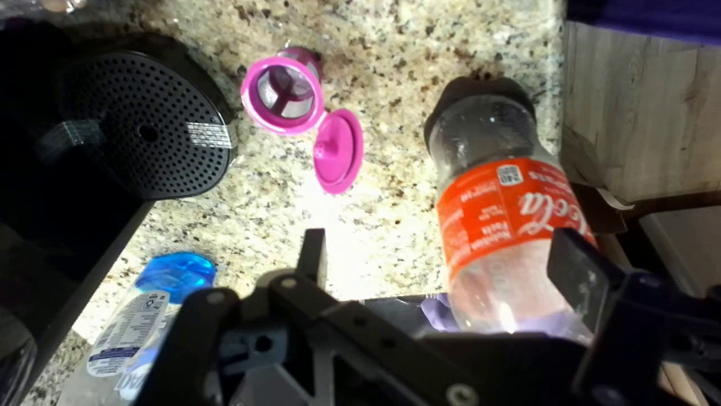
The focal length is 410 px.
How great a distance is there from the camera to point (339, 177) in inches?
9.66

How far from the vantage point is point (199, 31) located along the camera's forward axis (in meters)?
0.29

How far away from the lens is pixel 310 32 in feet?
0.92

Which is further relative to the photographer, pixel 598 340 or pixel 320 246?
pixel 320 246

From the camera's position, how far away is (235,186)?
37.7 cm

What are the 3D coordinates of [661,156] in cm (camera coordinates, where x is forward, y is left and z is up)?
(131.6, -94.9, 15.1)

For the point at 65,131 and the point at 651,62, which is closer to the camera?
the point at 65,131

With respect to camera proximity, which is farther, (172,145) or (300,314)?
(172,145)

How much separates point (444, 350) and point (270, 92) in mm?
240

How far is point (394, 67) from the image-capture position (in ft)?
0.95

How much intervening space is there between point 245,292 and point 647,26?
0.44m

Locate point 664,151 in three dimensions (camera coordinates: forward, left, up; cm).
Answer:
(130.5, -95.0, 16.4)

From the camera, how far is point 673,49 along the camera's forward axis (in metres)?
1.12

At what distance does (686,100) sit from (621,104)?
17.4 centimetres

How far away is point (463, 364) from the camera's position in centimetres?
8.7

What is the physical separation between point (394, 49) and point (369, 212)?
15.0cm

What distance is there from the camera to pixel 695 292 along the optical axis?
1166 millimetres
